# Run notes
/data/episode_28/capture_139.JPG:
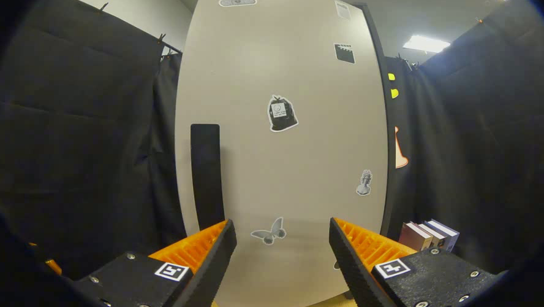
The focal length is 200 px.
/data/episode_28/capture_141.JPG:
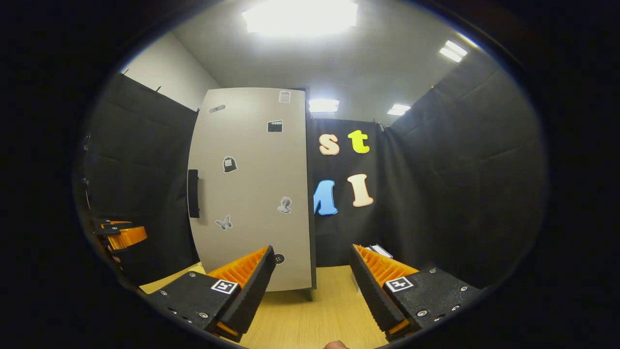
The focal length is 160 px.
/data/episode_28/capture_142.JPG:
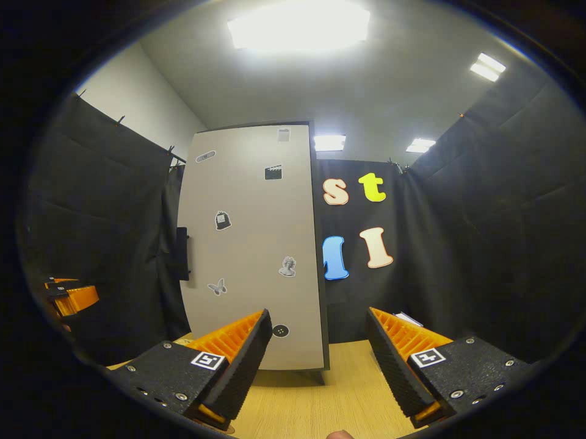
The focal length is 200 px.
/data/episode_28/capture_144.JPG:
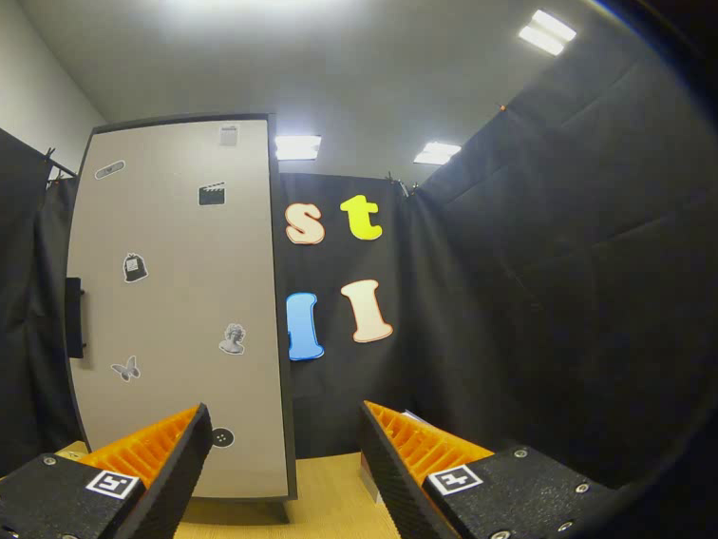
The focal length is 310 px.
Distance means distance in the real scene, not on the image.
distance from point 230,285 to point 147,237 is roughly 17.9cm
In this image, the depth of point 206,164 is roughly 48.7cm.
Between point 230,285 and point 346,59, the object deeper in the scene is point 346,59.
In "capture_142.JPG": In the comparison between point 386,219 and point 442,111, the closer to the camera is point 386,219.
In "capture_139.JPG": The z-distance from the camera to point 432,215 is 26.6cm.
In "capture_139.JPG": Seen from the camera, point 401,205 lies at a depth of 31.4cm.
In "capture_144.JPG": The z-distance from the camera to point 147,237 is 42.3cm.
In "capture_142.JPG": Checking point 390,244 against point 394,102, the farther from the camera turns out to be point 394,102.
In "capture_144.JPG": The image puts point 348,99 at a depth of 230.1cm.
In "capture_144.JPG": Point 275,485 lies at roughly 42.1cm from the camera.
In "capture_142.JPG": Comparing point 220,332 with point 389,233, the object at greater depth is point 389,233.
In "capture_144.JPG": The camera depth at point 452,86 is 214.6cm.
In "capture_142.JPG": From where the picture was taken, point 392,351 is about 6.9cm away.
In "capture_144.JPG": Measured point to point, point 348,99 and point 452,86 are 96.3cm apart.
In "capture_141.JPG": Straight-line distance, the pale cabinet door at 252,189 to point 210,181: 10.7cm.
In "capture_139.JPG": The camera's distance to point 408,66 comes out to 35.3cm.
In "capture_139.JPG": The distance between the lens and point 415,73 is 33.6cm.
